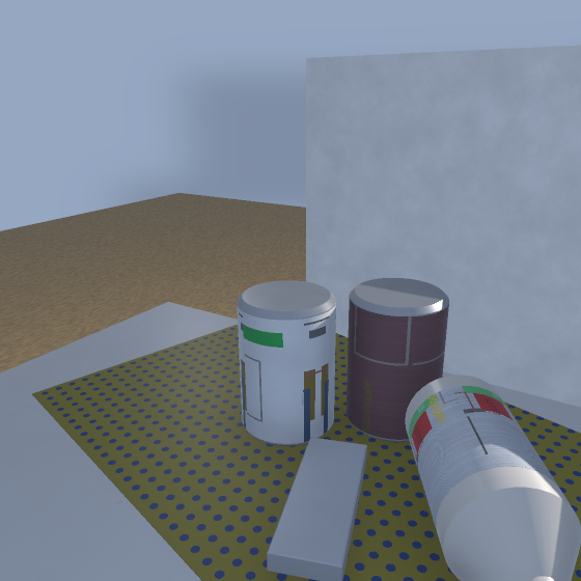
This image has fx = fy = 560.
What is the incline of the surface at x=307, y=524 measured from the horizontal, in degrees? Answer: 0
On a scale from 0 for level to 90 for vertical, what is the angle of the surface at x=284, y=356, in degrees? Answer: 90
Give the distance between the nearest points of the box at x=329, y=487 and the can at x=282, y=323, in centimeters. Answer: 0.7
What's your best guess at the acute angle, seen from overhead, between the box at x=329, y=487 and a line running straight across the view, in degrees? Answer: 76
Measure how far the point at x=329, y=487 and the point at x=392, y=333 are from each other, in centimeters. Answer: 11.2
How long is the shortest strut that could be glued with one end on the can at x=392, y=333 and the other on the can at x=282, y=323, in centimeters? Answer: 1.0
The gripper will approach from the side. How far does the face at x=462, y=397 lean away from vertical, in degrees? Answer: 80
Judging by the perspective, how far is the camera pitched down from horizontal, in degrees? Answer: 20
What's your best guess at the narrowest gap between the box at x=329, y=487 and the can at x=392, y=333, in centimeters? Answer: 2.5
